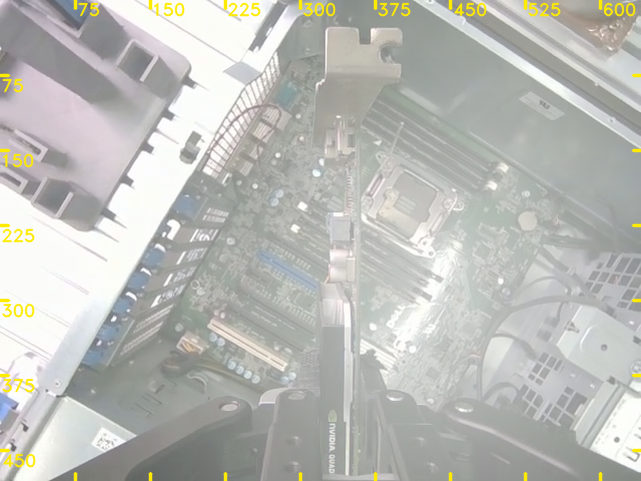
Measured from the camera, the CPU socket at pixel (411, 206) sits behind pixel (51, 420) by 14.7 cm.
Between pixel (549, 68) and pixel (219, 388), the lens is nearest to pixel (549, 68).
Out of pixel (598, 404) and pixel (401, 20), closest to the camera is pixel (401, 20).
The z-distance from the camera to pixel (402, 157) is 39.1 cm.
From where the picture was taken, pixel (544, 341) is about 41.2 cm away.
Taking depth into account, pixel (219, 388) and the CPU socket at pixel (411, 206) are 25.3 cm apart.
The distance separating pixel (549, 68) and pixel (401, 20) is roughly 10.4 cm.
